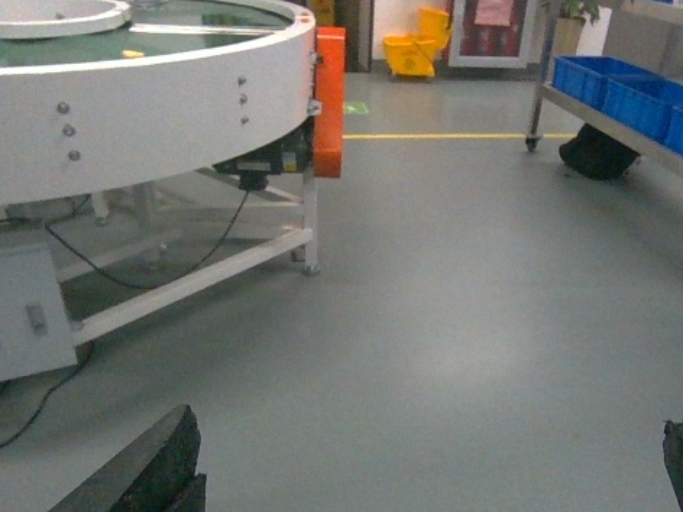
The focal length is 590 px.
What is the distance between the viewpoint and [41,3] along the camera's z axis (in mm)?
1943

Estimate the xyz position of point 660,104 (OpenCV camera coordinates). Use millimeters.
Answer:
(1279, -610, 2274)

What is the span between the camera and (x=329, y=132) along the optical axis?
1722mm

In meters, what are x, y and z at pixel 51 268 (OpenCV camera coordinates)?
(-0.609, 0.028, 1.284)

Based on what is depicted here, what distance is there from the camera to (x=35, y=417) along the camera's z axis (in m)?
1.482

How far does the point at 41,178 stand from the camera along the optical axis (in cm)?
113.3

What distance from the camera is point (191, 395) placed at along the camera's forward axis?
1551 millimetres

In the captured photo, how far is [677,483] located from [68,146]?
120.2 cm

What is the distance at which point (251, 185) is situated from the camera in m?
1.800

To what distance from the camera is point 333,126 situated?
1.725m

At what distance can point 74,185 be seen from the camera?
116.0cm

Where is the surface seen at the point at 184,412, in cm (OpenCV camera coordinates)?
(-2.6, 2.6, 9.8)

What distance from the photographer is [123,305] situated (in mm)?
1585
